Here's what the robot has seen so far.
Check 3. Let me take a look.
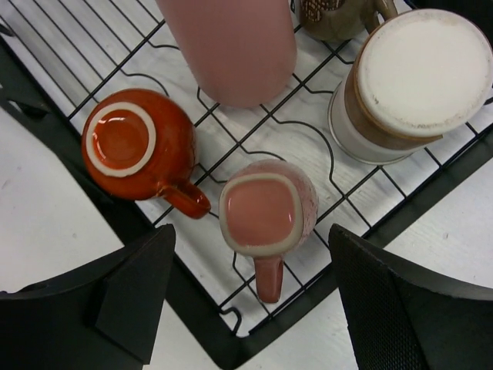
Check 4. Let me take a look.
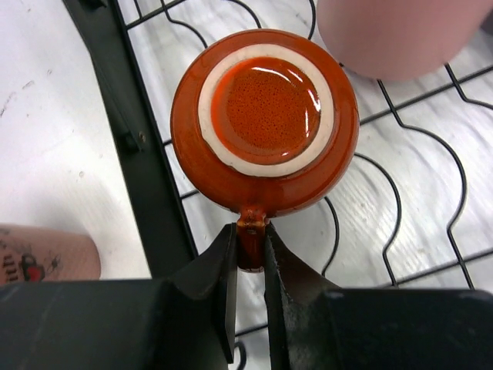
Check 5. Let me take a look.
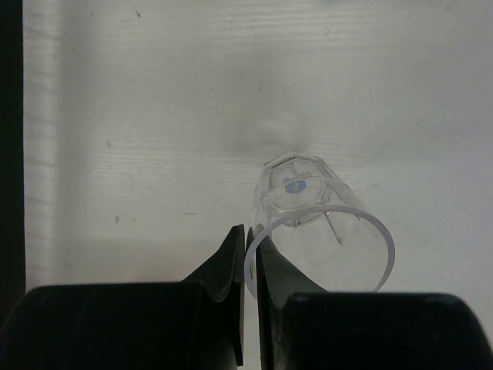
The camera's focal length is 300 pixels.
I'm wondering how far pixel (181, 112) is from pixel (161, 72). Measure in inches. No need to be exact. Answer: 1 inch
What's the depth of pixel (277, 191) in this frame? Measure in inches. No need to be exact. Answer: 10 inches
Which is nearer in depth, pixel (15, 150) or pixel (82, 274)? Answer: pixel (15, 150)
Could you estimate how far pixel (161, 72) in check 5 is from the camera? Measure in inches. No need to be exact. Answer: 8 inches
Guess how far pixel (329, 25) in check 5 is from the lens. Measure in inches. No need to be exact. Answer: 8 inches
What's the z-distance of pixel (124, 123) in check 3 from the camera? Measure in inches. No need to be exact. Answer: 8 inches
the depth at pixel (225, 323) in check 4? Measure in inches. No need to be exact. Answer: 3 inches
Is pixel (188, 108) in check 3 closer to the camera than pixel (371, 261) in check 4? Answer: nope
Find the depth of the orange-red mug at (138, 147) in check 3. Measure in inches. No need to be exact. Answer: 8 inches
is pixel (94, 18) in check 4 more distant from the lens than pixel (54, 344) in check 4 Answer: yep
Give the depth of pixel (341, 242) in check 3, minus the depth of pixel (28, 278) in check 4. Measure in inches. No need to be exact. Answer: -1 inch
